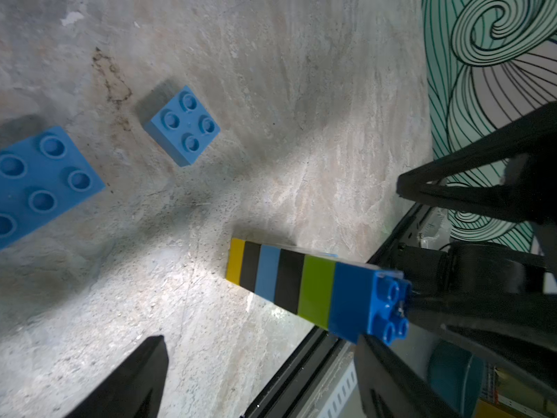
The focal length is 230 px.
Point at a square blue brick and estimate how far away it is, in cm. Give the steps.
Pixel: (181, 128)
Edges: (164, 148), (205, 108)
Size in the image = √((205 - 164)² + (148 - 108)²) = 57 px
True size ≈ 3.5 cm
Distance = focal length · true size / size in the image = 230 · 3.5 / 57 = 14.1 cm
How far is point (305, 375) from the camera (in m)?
0.252
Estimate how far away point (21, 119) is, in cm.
11.2
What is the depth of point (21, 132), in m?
0.113
